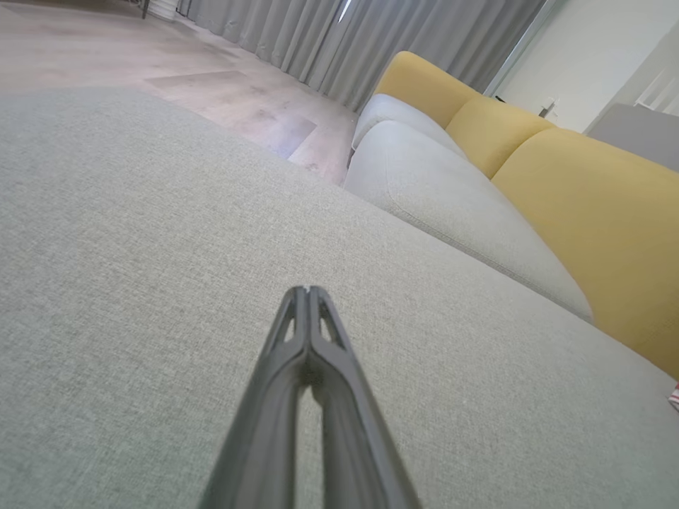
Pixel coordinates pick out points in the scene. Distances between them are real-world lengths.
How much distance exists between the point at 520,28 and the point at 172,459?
3.953 metres

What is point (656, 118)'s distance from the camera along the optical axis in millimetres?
1398

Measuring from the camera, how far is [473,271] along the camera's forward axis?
1.436 feet

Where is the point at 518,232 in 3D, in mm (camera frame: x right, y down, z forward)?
(420, -52, 858)

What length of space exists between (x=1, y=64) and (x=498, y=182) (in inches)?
74.94

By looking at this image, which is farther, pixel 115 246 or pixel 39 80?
pixel 39 80

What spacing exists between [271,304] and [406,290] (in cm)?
13.6

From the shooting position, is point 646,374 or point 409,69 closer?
point 646,374

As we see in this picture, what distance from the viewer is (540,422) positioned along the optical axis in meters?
0.261

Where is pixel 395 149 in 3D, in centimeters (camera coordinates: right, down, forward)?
(16.4, -31.1, 105.6)

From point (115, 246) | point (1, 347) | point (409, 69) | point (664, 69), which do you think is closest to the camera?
point (1, 347)

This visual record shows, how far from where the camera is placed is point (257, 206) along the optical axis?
0.978 ft

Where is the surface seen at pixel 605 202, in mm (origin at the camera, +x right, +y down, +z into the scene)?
(716, -140, 991)

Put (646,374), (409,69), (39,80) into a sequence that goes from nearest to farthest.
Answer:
(646,374) → (39,80) → (409,69)

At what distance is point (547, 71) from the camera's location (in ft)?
7.870

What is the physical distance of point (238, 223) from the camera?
264mm

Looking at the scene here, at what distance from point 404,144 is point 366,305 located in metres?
0.959

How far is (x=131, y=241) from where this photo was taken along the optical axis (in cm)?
19.9

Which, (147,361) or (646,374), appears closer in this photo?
(147,361)

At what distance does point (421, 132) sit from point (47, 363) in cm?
168.9

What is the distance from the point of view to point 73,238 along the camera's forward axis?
0.181 meters

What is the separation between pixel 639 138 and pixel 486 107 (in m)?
0.919

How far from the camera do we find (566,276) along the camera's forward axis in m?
0.833
